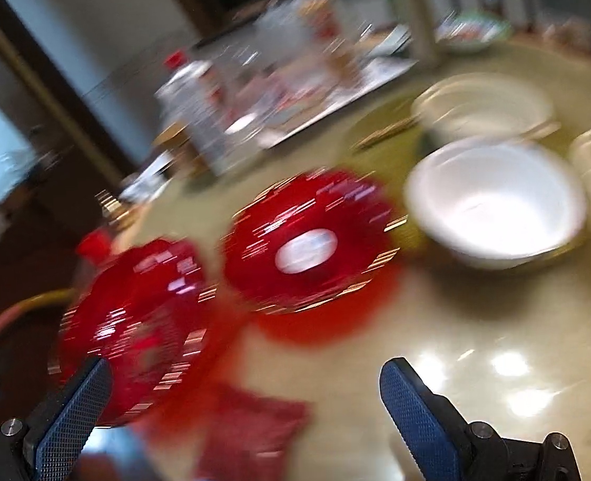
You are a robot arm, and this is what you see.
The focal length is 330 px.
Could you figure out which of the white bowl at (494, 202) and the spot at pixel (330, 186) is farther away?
spot at pixel (330, 186)

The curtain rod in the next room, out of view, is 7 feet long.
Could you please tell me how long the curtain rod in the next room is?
The curtain rod is 7 feet long.

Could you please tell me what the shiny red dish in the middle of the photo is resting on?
The red dish is resting on a shiny table.

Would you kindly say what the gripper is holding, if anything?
The gripper isn't holding anything.

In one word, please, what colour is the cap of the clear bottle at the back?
Red

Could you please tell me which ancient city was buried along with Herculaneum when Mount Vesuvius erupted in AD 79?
Pompeii

